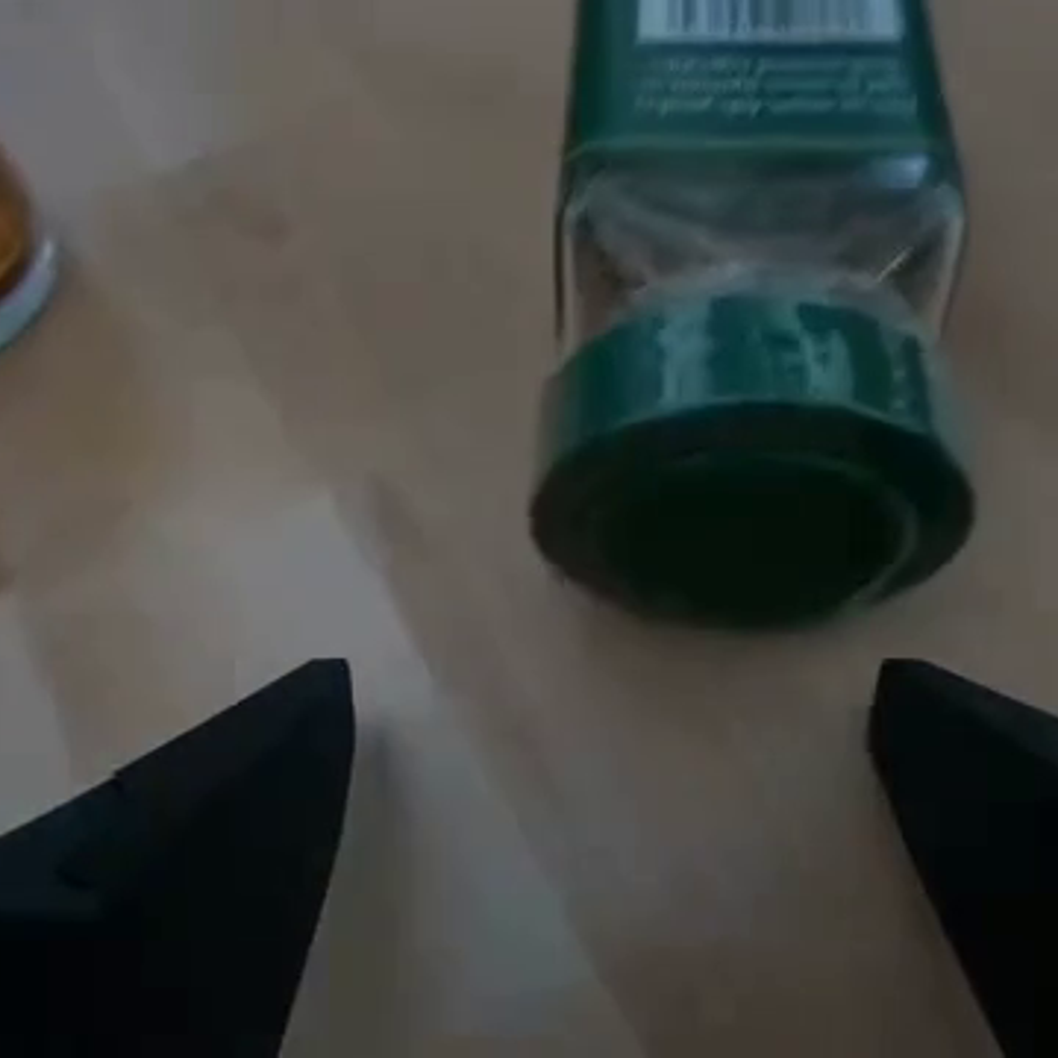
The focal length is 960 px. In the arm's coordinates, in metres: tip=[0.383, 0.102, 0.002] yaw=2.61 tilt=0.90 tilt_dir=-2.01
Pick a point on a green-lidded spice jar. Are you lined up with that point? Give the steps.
Green-lidded spice jar: pixel (756, 498)
Spot straight below the gripper: (618, 709)
Error right in the picture: about 0.014 m
Error up in the picture: about 0.008 m
Picture right, in the arm's axes = (cos(yaw), sin(yaw)) = (cos(2.61), sin(2.61)) = (-0.862, 0.507)
Picture up, in the arm's axes = (-sin(yaw), cos(yaw)) = (-0.507, -0.862)
Move = error right * picture right + error up * picture up = 0.014 * (-0.862, 0.507) + 0.008 * (-0.507, -0.862) = (-0.016, 0.000) m
New position = tip + move = (0.383, 0.102) + (-0.016, 0.000) = (0.367, 0.102) m
Length of the move = sqrt((-0.016)^2 + 0.000^2) = 0.016 m
Lined up (within 0.02 m)? 0.016 < 0.02, so yes
